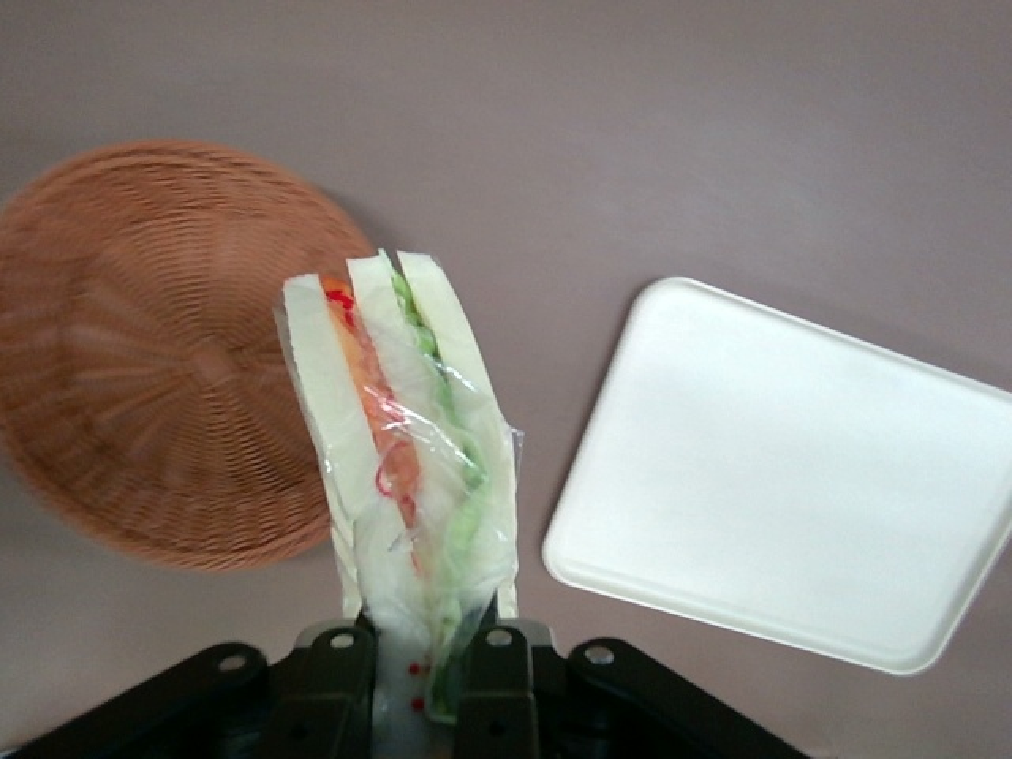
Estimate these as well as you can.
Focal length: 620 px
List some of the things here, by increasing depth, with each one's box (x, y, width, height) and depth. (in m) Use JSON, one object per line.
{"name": "brown wicker basket", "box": [0, 141, 372, 430], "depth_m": 0.452}
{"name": "white plastic tray", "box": [544, 278, 468, 396], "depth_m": 0.498}

